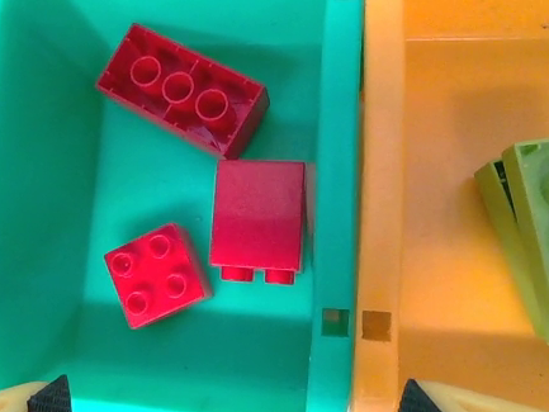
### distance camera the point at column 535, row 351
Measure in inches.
It's 7.4 in away.

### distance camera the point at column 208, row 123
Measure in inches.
It's 7.6 in away.

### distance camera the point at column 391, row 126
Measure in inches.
It's 5.1 in away.

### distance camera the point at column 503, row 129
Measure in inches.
It's 8.0 in away.

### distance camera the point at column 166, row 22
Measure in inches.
It's 8.0 in away.

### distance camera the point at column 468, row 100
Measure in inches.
It's 8.1 in away.

